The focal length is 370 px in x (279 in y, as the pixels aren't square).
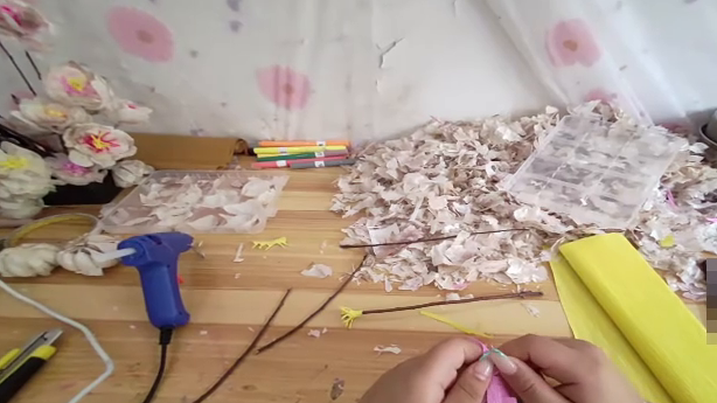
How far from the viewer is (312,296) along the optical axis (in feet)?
1.202

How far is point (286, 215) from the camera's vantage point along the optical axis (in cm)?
49.1

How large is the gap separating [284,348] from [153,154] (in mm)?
450

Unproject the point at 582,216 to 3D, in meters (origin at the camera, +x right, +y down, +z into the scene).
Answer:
(0.251, 0.021, 0.375)

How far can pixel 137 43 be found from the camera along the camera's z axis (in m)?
0.556

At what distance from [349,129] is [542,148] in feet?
0.961

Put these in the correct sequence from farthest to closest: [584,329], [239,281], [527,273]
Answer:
[239,281], [527,273], [584,329]

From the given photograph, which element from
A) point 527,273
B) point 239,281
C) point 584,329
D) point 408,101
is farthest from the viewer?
point 408,101

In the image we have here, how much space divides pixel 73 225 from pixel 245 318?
31.5 centimetres

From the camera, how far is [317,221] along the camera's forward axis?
1.551 feet

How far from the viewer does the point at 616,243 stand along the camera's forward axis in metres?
0.342

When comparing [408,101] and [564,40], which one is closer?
[564,40]

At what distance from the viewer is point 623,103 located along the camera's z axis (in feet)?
1.472

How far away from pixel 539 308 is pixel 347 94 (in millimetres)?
448

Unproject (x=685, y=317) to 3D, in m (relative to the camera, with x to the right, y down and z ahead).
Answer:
(0.285, 0.133, 0.264)

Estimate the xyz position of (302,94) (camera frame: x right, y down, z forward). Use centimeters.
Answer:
(-7.4, -19.7, 57.0)

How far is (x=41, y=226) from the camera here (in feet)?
1.714

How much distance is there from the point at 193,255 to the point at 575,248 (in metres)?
0.426

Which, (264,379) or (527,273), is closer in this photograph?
(264,379)

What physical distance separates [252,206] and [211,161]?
0.155 m

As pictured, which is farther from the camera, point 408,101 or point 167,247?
point 408,101

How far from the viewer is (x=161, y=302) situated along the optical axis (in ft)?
1.134

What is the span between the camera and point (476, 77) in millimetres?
496
